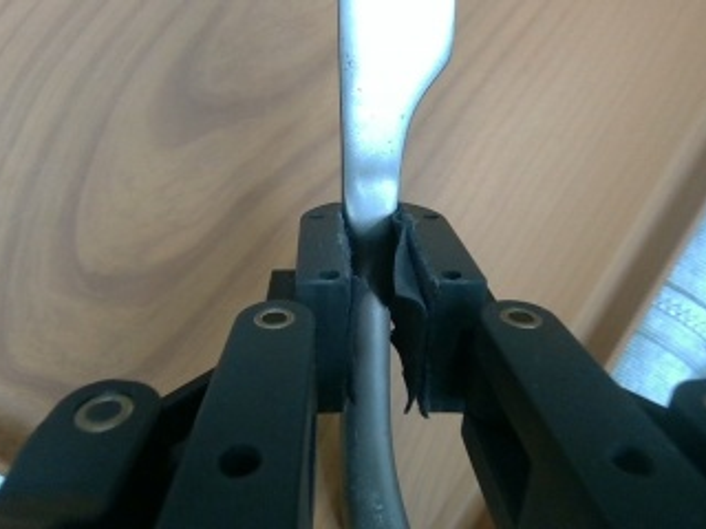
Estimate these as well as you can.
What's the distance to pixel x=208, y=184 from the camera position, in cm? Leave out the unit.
13.0

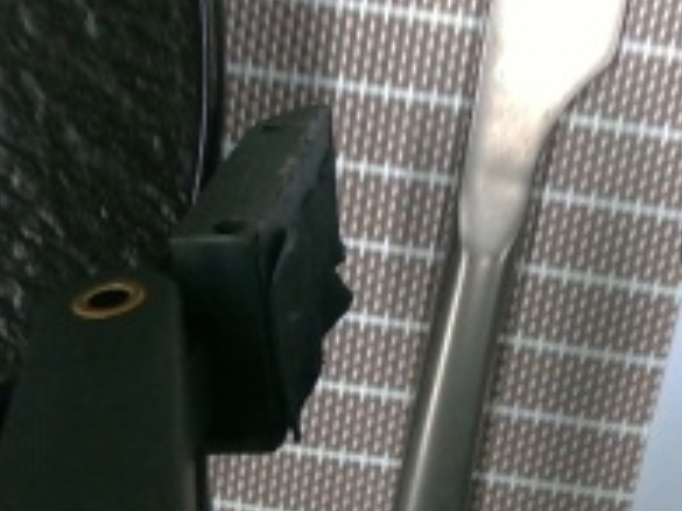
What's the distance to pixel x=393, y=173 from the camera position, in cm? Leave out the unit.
12.6

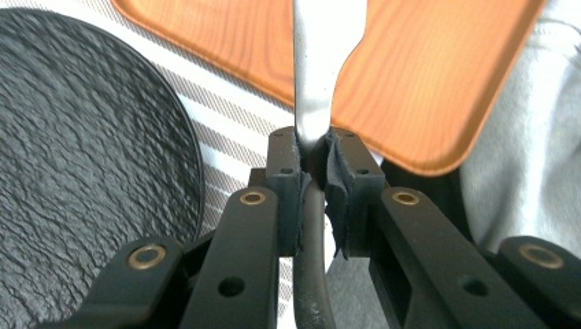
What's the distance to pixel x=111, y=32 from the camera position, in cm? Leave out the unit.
19.4

